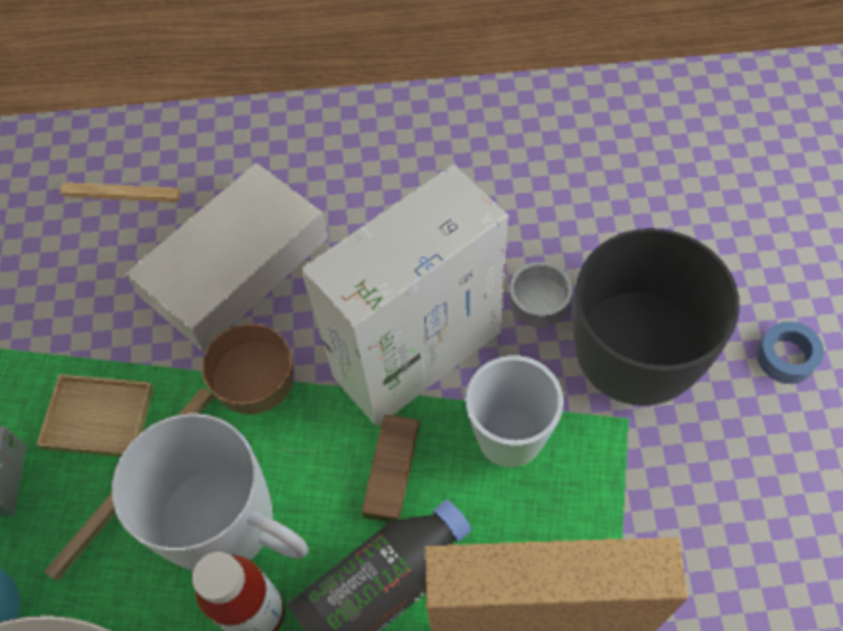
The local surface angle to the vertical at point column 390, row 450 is 90 degrees.
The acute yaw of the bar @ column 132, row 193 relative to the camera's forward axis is 81 degrees.
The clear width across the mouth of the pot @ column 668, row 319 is 12 cm.
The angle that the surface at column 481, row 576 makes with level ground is 0 degrees.
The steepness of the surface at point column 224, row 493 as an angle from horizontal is 0 degrees.
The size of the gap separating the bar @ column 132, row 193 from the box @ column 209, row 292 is 5 cm.
